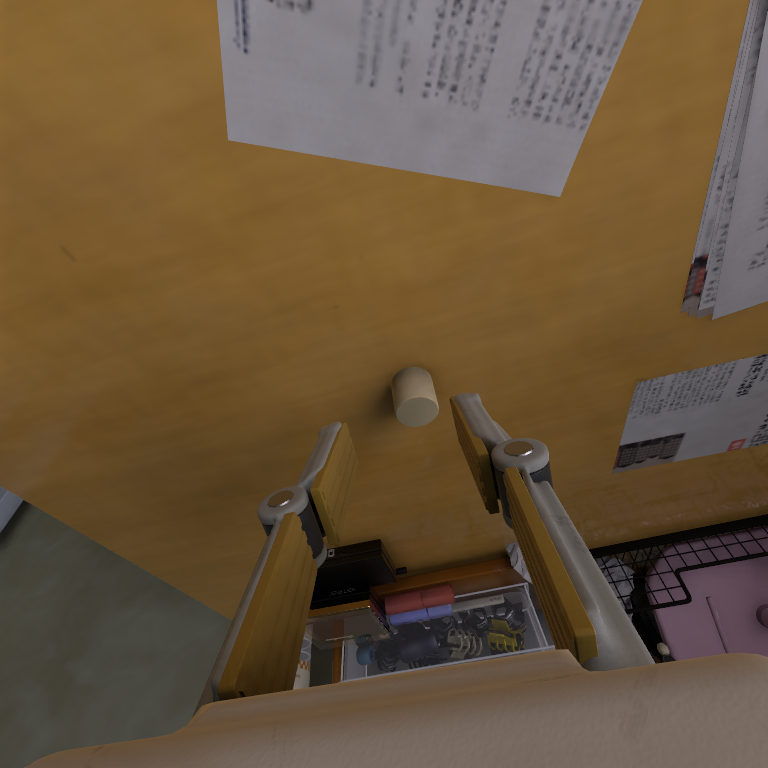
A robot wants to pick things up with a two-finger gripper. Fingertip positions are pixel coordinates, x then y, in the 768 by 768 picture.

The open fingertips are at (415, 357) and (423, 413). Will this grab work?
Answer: Yes

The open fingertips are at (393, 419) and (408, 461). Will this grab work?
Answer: No

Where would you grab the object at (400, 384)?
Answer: [[375, 395], [450, 381]]

